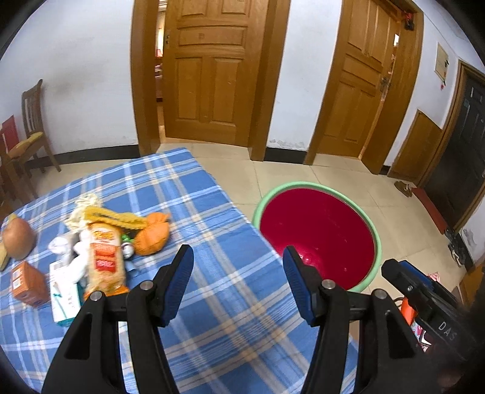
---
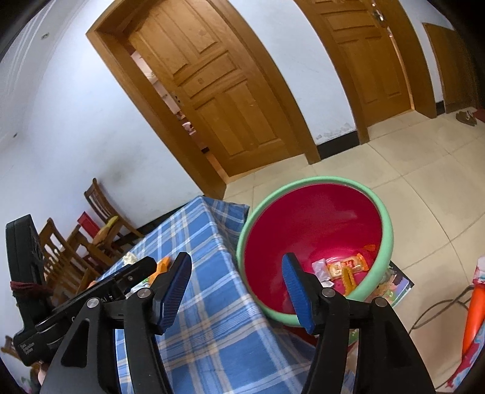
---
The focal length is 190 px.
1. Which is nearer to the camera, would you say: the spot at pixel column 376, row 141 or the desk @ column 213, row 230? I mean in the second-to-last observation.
I'd say the desk @ column 213, row 230.
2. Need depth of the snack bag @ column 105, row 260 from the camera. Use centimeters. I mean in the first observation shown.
Around 15.0 centimetres.
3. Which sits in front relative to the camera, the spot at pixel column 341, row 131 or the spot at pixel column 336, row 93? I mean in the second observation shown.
The spot at pixel column 336, row 93, it seems.
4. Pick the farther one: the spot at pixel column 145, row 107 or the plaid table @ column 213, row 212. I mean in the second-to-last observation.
The spot at pixel column 145, row 107 lies farther out.
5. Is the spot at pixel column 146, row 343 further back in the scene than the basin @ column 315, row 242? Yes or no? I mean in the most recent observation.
no
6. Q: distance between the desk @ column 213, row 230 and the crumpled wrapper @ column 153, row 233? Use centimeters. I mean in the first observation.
That's roughly 8.2 centimetres.
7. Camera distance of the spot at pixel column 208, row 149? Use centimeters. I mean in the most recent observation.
It's roughly 172.3 centimetres from the lens.
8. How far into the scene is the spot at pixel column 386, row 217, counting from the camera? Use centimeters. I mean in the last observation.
Its depth is about 17.5 centimetres.
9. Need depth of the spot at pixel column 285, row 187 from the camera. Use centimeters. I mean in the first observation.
That's 35.7 centimetres.
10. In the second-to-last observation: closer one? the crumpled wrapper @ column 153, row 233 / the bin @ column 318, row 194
The nearer one is the crumpled wrapper.
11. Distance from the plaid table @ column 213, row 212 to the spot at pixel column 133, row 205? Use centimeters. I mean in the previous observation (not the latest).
~13.4 centimetres
